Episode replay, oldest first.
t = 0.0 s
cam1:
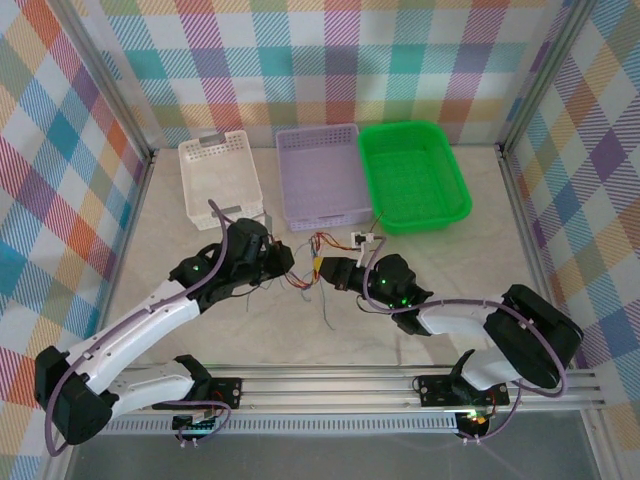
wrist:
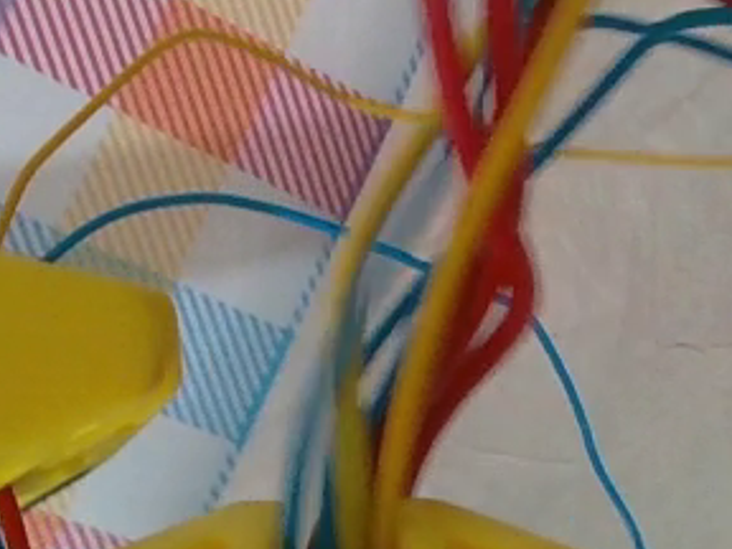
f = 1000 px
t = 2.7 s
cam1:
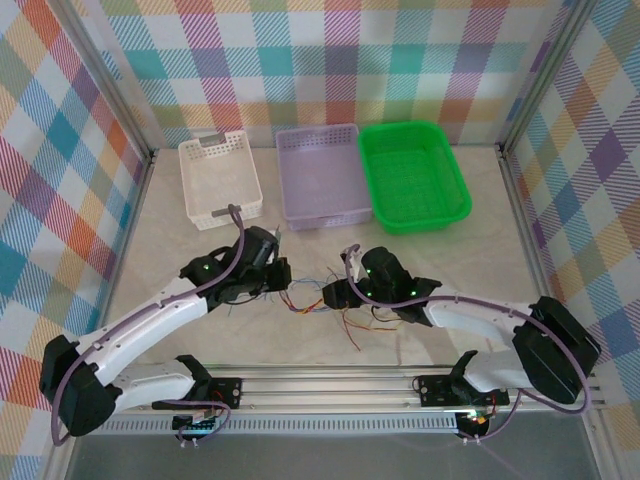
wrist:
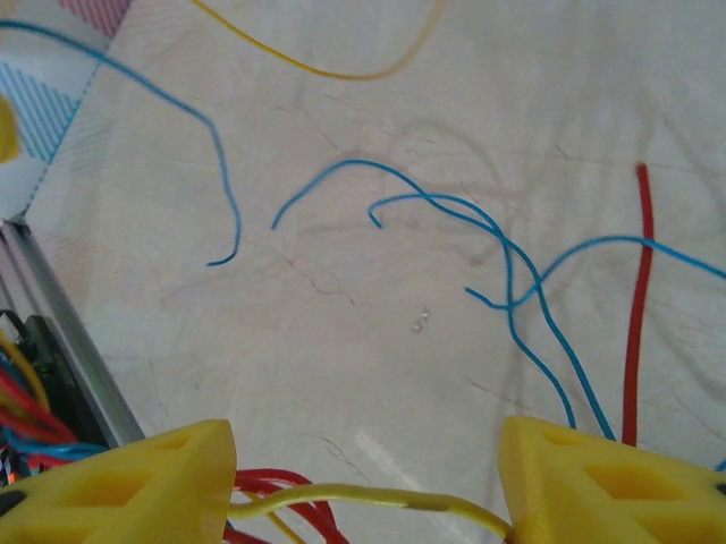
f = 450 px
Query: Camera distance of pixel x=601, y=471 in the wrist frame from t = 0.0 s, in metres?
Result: Approx. 0.349 m
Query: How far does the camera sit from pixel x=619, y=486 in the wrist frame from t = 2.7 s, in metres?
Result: Approx. 0.072 m
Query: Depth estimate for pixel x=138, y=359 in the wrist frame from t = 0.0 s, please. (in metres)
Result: Approx. 0.136 m
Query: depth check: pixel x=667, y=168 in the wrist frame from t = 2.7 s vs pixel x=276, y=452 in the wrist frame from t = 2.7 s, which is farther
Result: Pixel x=276, y=452 in the wrist frame from t = 2.7 s
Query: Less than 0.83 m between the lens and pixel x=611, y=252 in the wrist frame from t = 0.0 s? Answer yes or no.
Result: Yes
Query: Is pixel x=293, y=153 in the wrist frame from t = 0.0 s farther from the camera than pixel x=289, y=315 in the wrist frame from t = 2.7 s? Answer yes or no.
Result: Yes
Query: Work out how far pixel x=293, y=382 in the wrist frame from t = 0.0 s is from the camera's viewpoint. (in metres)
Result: Approx. 0.628 m
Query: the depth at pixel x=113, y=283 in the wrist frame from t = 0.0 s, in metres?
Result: Approx. 0.136 m
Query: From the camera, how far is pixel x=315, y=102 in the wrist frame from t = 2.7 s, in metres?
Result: Approx. 0.275 m
